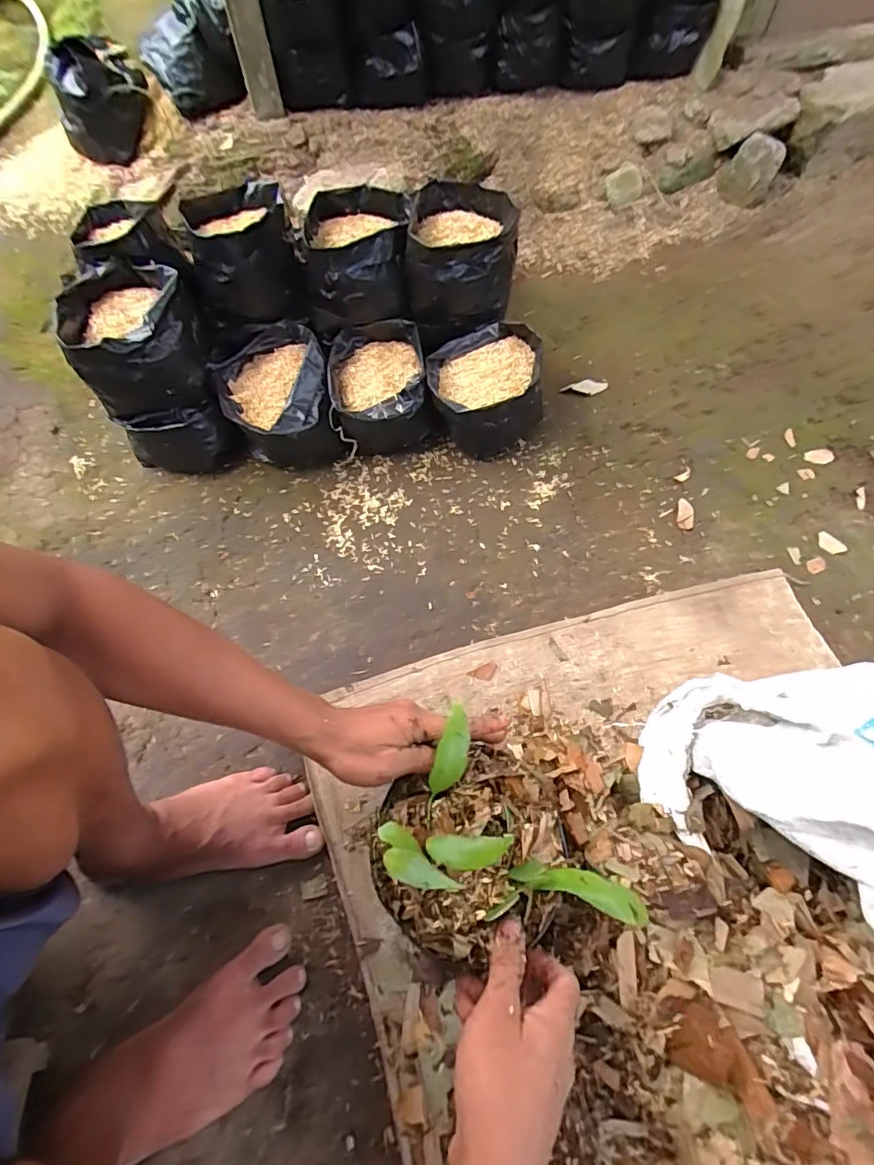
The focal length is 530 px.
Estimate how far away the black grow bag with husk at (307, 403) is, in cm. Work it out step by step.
Endpoints: (267, 327), (309, 469)
Actual size ≈ 21.3 cm
Apparent size = √((309 - 267)² + (469 - 327)²) = 148 px
Depth = focal length × actual size / apparent size = 530 × 21.3 / 148 = 76.3 cm
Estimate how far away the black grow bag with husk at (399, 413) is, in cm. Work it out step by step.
Endpoints: (364, 326), (393, 455)
Actual size ≈ 19.5 cm
Apparent size = √((393 - 364)² + (455 - 326)²) = 132 px
Depth = focal length × actual size / apparent size = 530 × 19.5 / 132 = 78.3 cm
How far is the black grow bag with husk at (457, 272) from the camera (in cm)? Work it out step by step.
Endpoints: (450, 181), (431, 353)
Actual size ≈ 25.1 cm
Apparent size = √((450 - 431)² + (353 - 181)²) = 173 px
Depth = focal length × actual size / apparent size = 530 × 25.1 / 173 = 76.9 cm
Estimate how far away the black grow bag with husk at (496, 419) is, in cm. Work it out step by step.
Endpoints: (488, 325), (488, 460)
Actual size ≈ 19.8 cm
Apparent size = 460 - 325 = 135 px
Depth = focal length × actual size / apparent size = 530 × 19.8 / 135 = 77.7 cm
